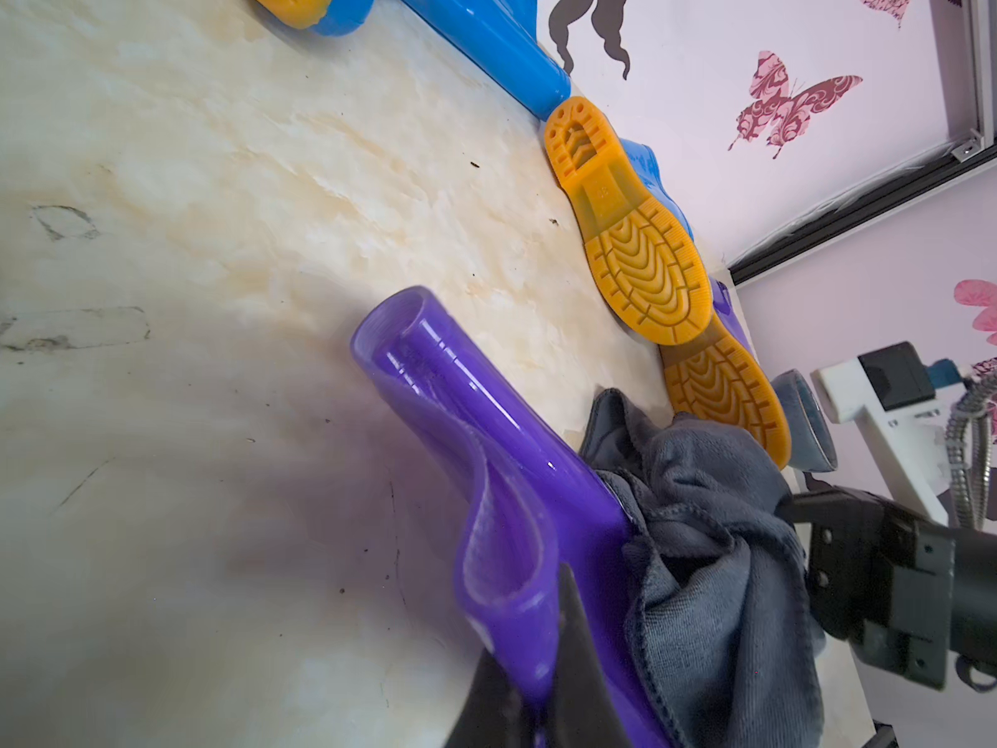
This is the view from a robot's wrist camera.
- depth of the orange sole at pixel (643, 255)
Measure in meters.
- The depth is 0.366 meters.
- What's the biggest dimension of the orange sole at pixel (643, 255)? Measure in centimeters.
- That's around 23.7 centimeters.
